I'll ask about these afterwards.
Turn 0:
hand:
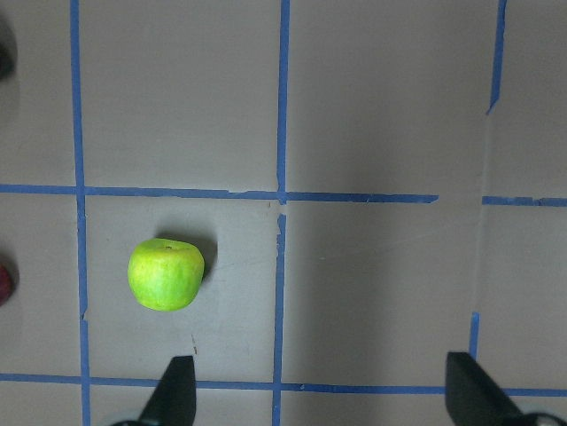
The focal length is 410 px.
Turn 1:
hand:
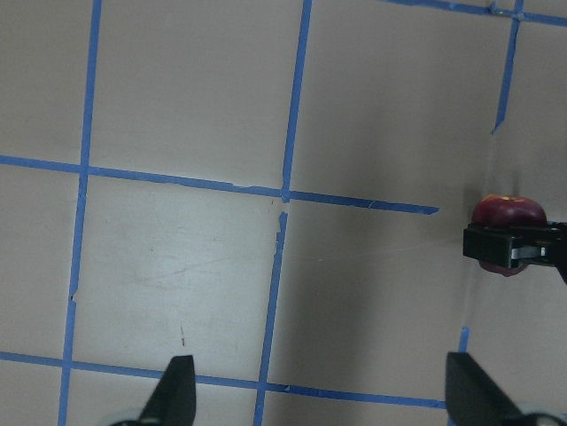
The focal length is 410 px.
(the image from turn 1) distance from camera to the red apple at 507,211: 16.8 inches.
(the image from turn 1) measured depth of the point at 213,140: 18.9 inches.
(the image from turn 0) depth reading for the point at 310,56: 18.3 inches.
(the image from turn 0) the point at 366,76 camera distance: 18.4 inches.
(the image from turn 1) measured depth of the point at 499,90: 18.9 inches.
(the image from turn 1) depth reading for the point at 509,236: 15.3 inches.
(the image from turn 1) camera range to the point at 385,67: 18.7 inches.
